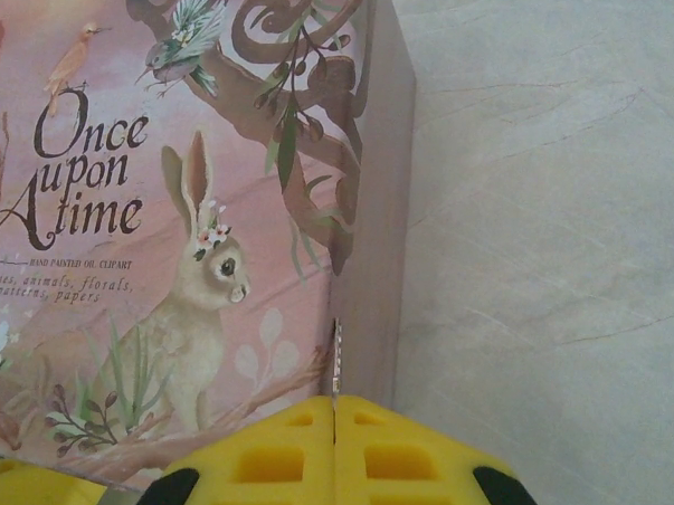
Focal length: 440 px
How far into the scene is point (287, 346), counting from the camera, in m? Maybe 0.102 metres.
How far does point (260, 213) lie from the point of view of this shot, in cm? Roughly 11.3 centimetres from the viewpoint.
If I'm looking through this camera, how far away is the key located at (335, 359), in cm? That's 10.3 centimetres.
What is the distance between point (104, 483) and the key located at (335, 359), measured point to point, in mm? Around 70 millimetres.
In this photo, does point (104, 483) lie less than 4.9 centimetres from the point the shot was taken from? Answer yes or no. no
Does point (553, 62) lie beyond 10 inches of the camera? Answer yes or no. no
